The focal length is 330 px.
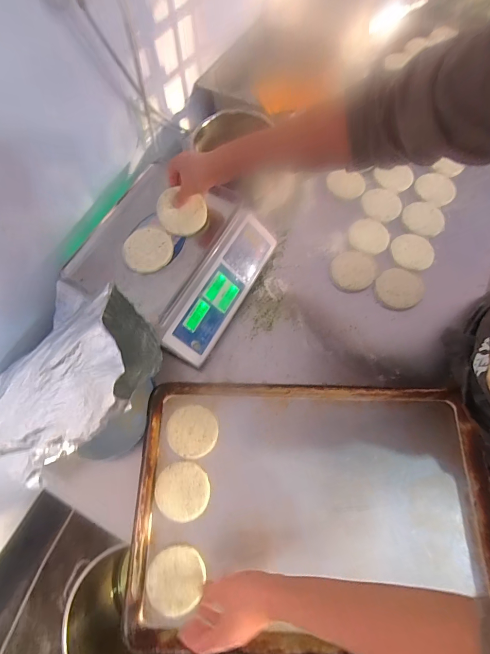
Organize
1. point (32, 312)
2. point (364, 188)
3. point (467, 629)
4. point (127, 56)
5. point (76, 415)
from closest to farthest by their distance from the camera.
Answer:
point (467, 629)
point (76, 415)
point (127, 56)
point (32, 312)
point (364, 188)

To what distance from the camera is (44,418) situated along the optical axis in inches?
21.44

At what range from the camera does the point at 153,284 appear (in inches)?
25.01

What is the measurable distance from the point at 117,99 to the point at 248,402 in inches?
25.57

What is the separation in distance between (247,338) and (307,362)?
135 mm

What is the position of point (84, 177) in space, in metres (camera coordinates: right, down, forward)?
(-0.333, -0.310, 0.691)

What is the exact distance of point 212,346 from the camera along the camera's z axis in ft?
2.21

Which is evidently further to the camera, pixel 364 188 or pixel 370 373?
pixel 364 188

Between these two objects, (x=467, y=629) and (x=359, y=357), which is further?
(x=359, y=357)

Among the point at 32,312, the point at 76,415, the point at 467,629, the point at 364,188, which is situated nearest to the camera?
the point at 467,629

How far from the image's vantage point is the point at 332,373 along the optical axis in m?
0.68

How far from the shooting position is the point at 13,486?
2.778 feet

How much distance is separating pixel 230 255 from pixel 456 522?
2.111ft

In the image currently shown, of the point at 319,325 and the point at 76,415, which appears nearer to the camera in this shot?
the point at 76,415

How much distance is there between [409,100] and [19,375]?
0.69 m

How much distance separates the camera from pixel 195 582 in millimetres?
549

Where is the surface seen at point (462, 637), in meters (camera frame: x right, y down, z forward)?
(0.219, 0.312, 0.335)

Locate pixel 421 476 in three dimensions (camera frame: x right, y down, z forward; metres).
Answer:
(0.324, 0.274, 0.612)

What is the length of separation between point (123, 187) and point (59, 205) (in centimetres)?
15.3

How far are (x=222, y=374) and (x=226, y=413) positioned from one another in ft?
0.26

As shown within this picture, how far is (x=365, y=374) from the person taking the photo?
2.236ft

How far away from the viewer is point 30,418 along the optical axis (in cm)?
55.1

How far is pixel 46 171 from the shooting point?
0.64 metres
